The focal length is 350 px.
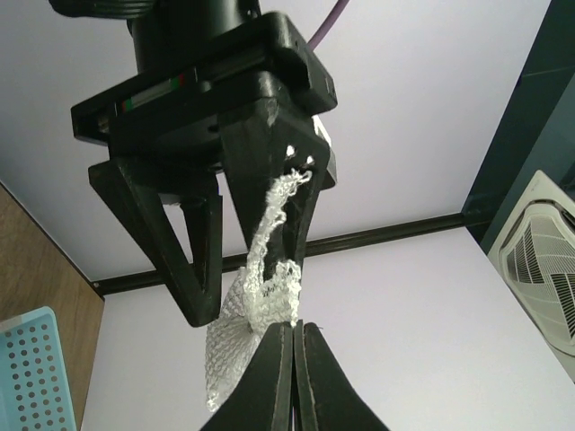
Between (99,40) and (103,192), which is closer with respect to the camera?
(103,192)

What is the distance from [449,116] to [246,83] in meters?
0.694

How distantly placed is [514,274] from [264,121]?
2.822 m

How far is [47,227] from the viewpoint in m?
0.721

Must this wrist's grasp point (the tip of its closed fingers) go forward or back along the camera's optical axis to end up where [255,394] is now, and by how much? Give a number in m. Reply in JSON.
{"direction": "back", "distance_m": 0.037}

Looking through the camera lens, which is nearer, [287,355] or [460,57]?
[287,355]

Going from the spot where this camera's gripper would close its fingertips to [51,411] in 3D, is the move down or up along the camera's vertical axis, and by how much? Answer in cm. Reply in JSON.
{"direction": "down", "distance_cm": 24.2}

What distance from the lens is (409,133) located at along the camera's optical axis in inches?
27.83

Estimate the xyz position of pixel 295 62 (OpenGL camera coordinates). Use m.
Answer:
(0.003, 0.051, -0.116)

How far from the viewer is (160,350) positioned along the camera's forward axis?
0.764 m

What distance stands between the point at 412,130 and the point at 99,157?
60.1 centimetres

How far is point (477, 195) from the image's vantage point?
303.5cm

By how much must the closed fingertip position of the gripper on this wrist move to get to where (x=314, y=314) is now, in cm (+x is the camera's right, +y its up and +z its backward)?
(6.5, -19.1, -70.2)

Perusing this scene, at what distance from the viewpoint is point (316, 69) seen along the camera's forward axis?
0.438ft

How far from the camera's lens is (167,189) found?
0.149 m

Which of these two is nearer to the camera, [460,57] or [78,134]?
[78,134]

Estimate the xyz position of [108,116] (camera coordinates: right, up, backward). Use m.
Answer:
(-0.070, 0.039, -0.138)

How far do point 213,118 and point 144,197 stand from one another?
4.4 cm

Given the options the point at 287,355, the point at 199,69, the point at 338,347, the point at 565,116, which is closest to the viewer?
the point at 287,355

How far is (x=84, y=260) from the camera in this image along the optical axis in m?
0.813

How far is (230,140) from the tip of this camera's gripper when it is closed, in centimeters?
6.5

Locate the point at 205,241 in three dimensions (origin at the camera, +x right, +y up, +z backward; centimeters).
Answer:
(-3.9, -1.2, -16.9)

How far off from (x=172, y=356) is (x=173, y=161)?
2.338ft

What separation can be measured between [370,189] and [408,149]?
0.122 metres

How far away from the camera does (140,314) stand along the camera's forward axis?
2.717 feet

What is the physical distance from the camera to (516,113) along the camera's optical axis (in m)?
2.439

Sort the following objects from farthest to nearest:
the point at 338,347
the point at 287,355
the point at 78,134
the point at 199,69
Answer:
the point at 338,347
the point at 78,134
the point at 199,69
the point at 287,355
